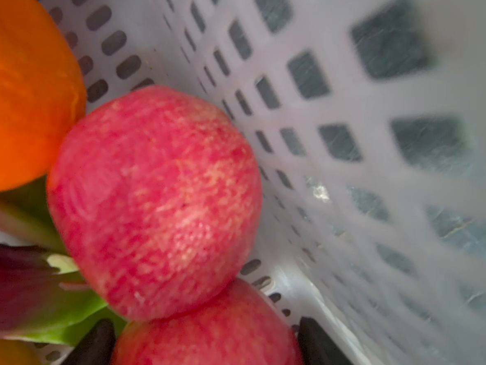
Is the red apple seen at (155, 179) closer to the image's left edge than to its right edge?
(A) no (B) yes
B
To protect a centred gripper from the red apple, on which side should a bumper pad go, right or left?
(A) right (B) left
B
